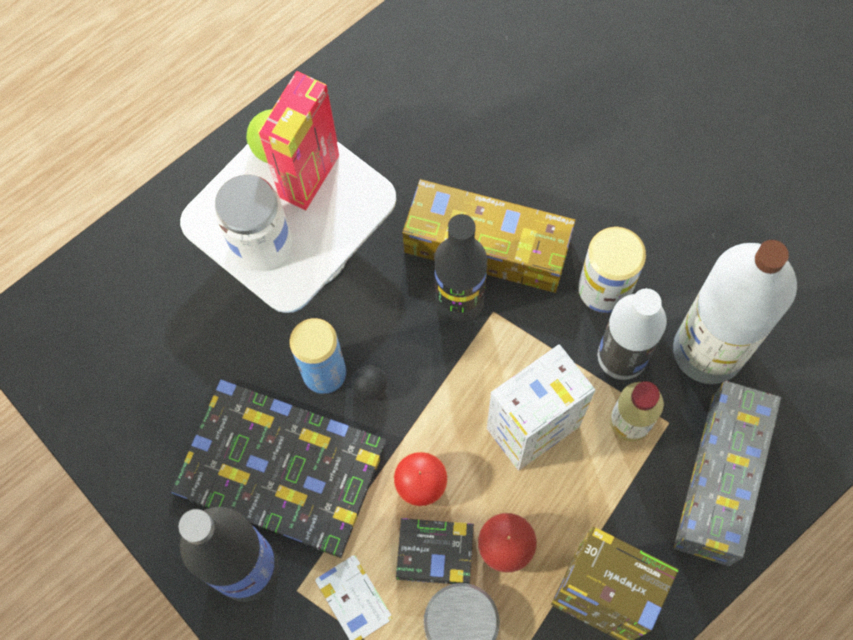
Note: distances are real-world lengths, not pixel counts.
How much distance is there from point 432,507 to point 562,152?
1.612 feet

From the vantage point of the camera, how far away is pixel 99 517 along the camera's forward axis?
220.8 centimetres

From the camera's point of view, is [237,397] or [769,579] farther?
[769,579]

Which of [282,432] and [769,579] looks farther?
[769,579]

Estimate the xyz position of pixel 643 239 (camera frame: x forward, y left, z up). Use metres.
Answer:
(1.538, -0.274, 0.102)

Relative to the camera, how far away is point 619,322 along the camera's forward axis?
1.348 meters

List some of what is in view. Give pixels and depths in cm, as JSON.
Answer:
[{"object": "book", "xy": [280, 467], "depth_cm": 143.2}]

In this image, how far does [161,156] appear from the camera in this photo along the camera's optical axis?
8.014ft

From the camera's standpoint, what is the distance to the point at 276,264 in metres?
1.405

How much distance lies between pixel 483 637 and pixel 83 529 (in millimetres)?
1094

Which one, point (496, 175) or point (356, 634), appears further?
point (496, 175)

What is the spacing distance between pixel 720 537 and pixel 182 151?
1489mm

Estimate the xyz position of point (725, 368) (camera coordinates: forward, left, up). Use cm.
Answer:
(141.4, -34.8, -5.7)

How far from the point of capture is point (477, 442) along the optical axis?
145.7 cm

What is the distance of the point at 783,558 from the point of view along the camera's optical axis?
7.093 feet

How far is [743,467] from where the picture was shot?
1367mm

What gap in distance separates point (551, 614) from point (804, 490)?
334mm

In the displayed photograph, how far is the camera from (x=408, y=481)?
4.551 feet
